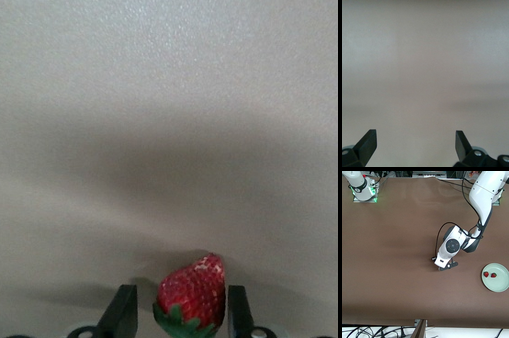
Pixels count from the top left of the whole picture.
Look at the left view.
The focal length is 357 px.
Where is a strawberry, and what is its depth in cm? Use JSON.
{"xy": [193, 303], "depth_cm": 14.0}
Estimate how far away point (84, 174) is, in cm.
15.0
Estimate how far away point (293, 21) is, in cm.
14.1
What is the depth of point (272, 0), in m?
0.139
